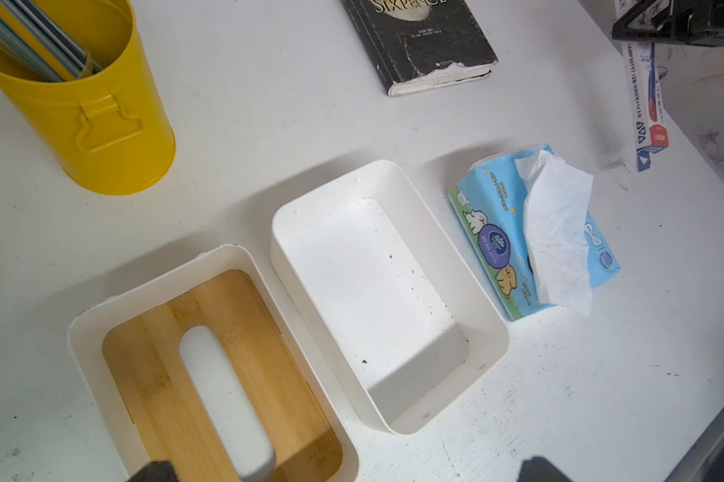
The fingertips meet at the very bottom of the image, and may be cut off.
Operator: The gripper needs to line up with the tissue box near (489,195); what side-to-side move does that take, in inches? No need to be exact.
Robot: right 5
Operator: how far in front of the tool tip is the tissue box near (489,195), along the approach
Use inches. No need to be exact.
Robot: 10
